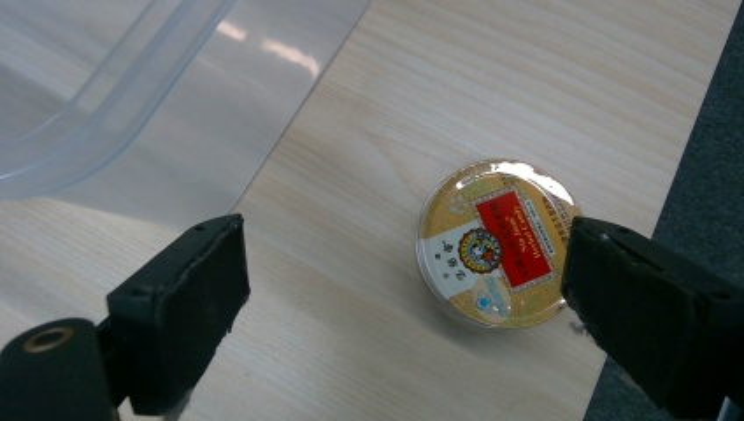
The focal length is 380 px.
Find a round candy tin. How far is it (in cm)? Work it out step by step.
Pixel: (499, 209)
Edges: (481, 325), (509, 161)
Span in the image = √((509 − 481)² + (325 − 161)²) = 166 px
Real span ≈ 6.9 cm
Distance = focal length × real span / span in the image = 380 × 6.9 / 166 = 15.8 cm
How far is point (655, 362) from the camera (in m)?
0.068
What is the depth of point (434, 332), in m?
0.171
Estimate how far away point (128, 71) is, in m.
0.195
